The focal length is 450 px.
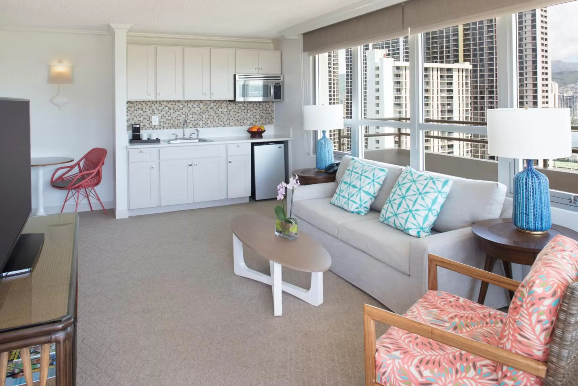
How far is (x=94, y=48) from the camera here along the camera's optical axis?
595cm

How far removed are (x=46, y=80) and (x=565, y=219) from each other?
589cm

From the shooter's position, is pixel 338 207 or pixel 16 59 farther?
pixel 16 59

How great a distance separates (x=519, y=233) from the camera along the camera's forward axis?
8.52 feet

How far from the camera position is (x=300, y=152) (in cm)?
645

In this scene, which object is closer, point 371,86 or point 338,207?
point 338,207

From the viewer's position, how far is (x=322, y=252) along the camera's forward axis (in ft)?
9.71

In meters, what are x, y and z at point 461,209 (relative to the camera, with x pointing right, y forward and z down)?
(1.20, 3.14, 0.12)

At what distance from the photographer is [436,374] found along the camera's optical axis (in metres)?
1.67

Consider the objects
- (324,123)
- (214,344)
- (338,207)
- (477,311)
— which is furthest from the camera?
(324,123)

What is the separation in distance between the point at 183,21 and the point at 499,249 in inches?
171

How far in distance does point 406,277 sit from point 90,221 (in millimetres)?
4159

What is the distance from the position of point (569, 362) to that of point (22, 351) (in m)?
1.75

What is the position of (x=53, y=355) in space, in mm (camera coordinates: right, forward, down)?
(-1097, 2106, 759)

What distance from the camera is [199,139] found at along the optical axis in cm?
644

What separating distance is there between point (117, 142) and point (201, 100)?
152cm

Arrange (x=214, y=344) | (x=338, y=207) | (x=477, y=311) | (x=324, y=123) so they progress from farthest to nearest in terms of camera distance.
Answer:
(x=324, y=123) → (x=338, y=207) → (x=214, y=344) → (x=477, y=311)

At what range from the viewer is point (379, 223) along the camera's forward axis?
351 cm

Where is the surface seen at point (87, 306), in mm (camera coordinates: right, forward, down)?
(-1418, 3171, 796)

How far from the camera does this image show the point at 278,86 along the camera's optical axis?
670 cm

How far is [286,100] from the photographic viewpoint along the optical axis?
6751mm

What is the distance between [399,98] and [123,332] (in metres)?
3.33

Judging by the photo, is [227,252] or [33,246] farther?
[227,252]
